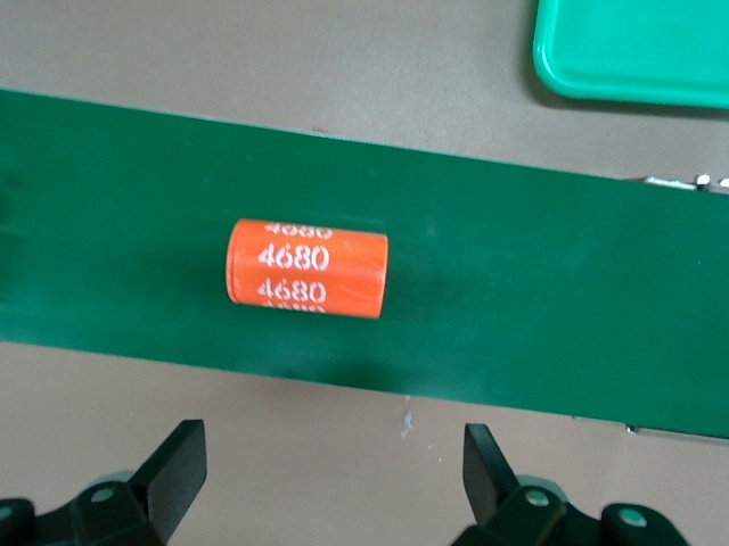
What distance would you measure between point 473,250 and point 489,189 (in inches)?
1.43

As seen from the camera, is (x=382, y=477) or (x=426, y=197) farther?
(x=382, y=477)

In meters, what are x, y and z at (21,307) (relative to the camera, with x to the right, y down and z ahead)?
(-0.207, 0.020, 0.261)

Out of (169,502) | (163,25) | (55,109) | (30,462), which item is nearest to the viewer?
(169,502)

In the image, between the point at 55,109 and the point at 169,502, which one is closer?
the point at 169,502

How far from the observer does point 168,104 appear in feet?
1.027

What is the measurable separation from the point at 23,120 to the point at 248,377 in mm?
222

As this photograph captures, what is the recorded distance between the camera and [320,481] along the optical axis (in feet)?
1.209

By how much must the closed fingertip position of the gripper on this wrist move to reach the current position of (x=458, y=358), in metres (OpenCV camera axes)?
(0.066, -0.008, 0.104)

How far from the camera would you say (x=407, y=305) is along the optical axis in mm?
263

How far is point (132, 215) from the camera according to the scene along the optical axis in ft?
0.829

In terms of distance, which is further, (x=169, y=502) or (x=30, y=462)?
(x=30, y=462)

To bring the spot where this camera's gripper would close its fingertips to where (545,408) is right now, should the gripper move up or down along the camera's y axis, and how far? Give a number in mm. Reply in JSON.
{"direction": "down", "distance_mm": 24}

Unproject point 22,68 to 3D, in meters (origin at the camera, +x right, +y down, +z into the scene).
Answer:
(-0.244, -0.146, 0.309)

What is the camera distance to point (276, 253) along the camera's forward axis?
0.712ft

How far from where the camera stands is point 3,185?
249 millimetres

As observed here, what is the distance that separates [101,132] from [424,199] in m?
0.185

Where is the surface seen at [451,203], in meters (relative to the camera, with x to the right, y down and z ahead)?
(0.048, -0.041, 0.253)

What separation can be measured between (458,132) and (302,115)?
112 mm

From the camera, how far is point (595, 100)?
0.310 metres

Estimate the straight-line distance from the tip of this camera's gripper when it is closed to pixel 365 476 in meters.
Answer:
0.231

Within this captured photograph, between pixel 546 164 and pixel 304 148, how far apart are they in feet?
0.591

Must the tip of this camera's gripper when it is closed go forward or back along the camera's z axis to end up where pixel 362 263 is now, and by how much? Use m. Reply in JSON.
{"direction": "forward", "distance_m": 0.054}

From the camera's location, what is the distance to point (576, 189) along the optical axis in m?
0.252

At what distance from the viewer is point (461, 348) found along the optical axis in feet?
0.877

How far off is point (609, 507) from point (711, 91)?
0.314 metres

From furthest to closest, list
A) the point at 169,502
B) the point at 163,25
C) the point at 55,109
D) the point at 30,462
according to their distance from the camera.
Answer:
1. the point at 30,462
2. the point at 163,25
3. the point at 55,109
4. the point at 169,502
